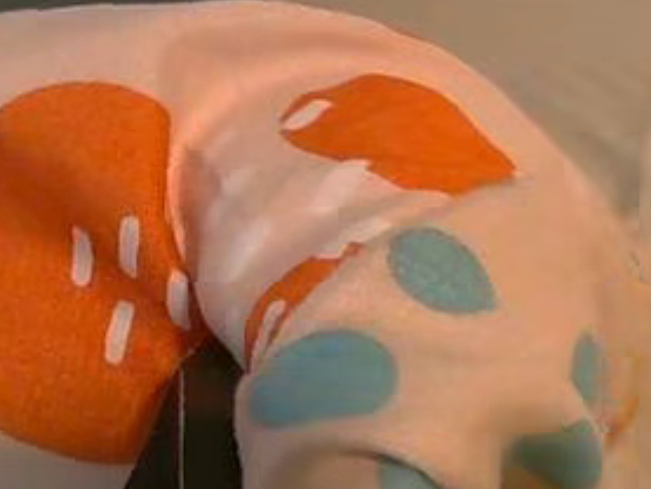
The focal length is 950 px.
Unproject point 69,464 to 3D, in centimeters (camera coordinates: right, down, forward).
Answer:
(-2.7, 2.4, 9.9)

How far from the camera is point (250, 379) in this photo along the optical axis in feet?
0.237

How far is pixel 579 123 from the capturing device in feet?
2.204

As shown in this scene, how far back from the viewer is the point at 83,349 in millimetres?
105

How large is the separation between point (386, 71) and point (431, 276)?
0.162ft

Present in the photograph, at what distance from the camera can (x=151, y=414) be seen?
10.0 cm

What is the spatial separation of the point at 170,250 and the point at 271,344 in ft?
0.111

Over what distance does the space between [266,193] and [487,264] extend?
28 mm

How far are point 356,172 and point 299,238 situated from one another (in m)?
0.011

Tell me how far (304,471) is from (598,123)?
0.640 metres

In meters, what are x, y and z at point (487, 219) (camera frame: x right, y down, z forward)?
(0.014, -0.002, 0.088)

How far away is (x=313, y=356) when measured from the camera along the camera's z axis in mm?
70

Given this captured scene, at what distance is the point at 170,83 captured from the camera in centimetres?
11.6

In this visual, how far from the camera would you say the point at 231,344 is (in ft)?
0.304

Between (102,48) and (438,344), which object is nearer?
(438,344)

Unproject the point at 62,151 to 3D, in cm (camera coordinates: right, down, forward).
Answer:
(-3.1, -1.1, 11.1)

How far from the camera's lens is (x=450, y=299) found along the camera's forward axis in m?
0.076

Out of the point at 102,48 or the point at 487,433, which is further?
the point at 102,48

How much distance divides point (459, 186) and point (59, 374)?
0.048m

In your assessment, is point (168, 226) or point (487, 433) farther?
point (168, 226)

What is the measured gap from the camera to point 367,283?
0.245 ft
